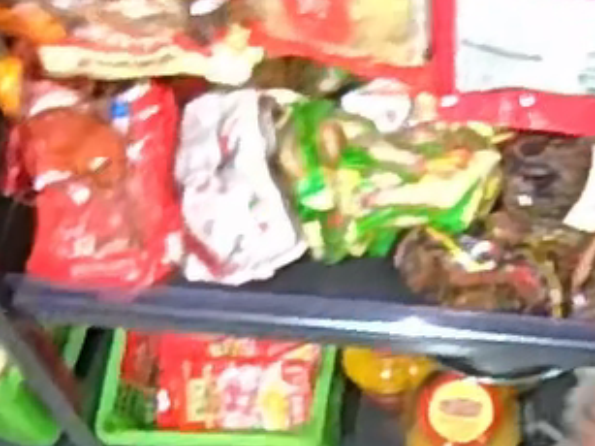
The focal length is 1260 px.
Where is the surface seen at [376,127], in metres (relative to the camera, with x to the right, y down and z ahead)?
(0.077, -0.093, 1.210)

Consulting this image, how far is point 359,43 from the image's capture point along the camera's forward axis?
906mm

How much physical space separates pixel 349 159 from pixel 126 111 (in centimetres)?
21.4

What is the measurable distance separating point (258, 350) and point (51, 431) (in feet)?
0.90

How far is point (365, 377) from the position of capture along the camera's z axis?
1487 millimetres

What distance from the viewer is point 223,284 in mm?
1166

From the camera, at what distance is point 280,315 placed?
1215 millimetres

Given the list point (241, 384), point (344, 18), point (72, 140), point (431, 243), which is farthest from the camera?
point (241, 384)

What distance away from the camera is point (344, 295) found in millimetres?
1196

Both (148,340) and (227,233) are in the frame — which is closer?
(227,233)

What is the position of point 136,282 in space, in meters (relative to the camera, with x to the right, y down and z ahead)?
(-0.148, 0.055, 1.189)

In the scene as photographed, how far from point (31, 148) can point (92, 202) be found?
0.293ft

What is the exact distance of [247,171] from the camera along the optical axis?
115.2cm

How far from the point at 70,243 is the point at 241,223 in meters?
0.18

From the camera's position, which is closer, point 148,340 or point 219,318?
point 219,318

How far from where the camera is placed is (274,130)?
1.19 m

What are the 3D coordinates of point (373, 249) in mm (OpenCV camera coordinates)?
(68, 24, 1136)

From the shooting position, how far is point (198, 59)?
1015 millimetres

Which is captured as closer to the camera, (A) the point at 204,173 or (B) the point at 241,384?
(A) the point at 204,173

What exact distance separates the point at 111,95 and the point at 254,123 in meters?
0.13

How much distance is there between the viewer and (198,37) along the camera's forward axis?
98.6 centimetres

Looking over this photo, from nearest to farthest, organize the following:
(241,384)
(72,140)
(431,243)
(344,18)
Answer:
(344,18)
(431,243)
(72,140)
(241,384)

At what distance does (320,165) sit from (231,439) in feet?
1.50
